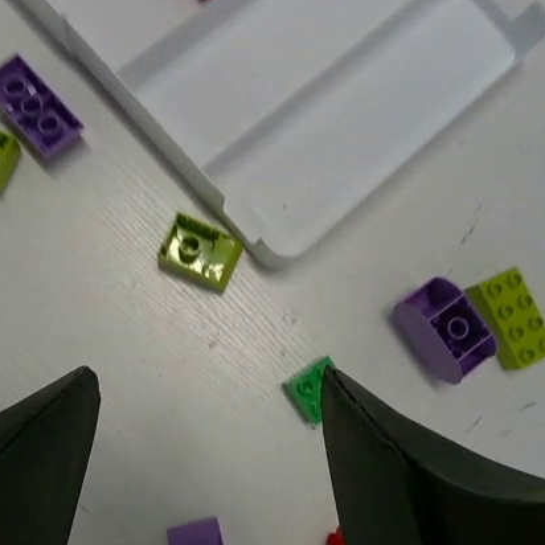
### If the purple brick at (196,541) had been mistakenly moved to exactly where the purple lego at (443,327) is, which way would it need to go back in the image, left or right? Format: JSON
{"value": "left"}

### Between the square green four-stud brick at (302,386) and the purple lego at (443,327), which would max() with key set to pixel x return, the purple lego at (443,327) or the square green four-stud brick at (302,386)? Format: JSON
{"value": "the purple lego"}

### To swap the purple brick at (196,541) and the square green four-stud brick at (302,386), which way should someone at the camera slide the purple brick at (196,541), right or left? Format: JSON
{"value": "right"}

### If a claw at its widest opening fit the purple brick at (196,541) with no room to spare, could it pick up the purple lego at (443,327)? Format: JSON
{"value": "no"}

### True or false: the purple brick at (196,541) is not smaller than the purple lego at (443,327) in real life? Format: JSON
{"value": "false"}

